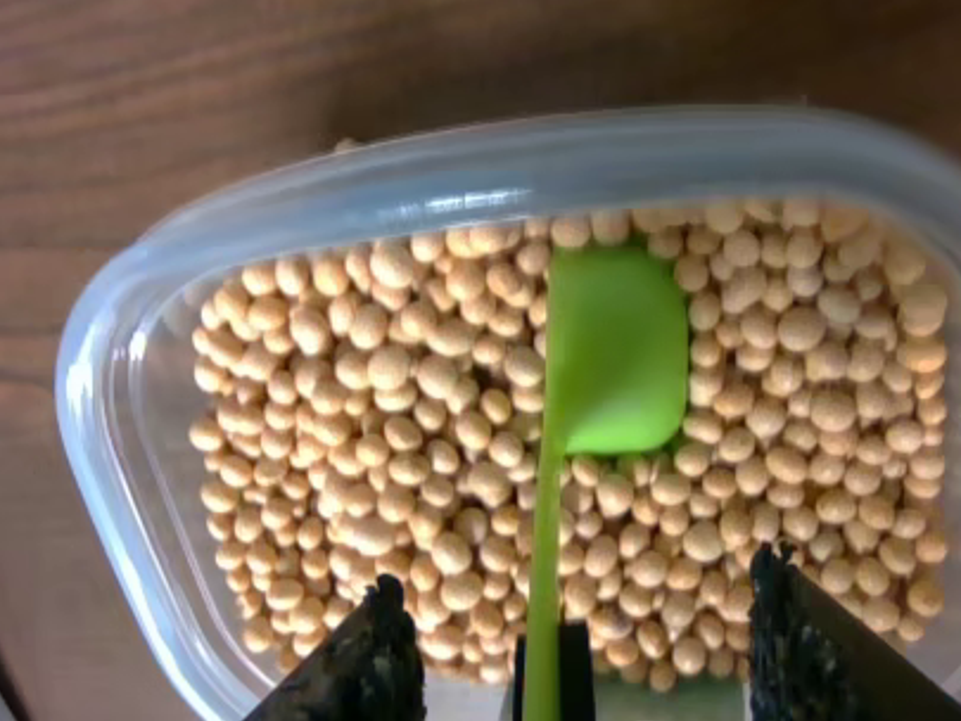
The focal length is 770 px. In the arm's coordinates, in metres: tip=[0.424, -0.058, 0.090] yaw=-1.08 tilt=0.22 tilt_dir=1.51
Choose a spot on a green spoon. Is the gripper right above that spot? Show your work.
Green spoon: pixel (615, 361)
Spot straight below the gripper: (609, 477)
Gap right in the picture ~ 0.000 m
Gap up in the picture ~ 0.023 m
Picture right, in the arm's axes = (cos(yaw), sin(yaw)) = (cos(-1.08), sin(-1.08)) = (0.471, -0.882)
Picture up, in the arm's axes = (-sin(yaw), cos(yaw)) = (0.882, 0.471)
Move = gap right * picture right + gap up * picture up = 0.000 * (0.471, -0.882) + 0.023 * (0.882, 0.471) = (0.020, 0.011) m
Target = tip + move = (0.424, -0.058) + (0.020, 0.011) = (0.444, -0.047) m
Distance to move = sqrt(0.020**2 + 0.011**2) = 0.023 m
Lined up (within 0.02 m)? 0.023 >= 0.02, so no
